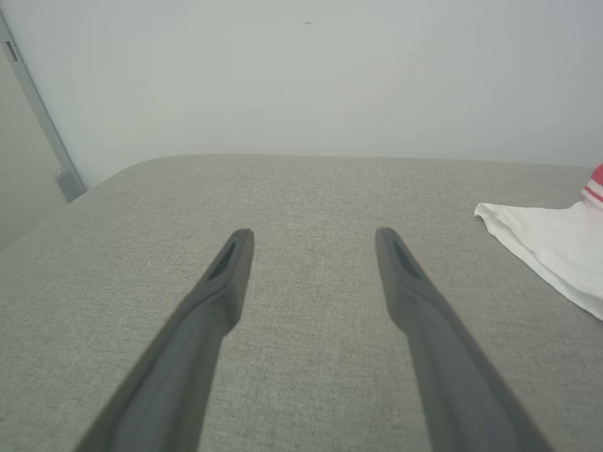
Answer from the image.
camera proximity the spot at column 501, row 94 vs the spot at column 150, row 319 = the spot at column 150, row 319
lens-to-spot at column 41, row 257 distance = 30.0cm
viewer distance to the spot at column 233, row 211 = 32.1cm
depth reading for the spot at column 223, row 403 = 17.4cm
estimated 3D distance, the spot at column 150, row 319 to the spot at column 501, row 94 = 61.7cm
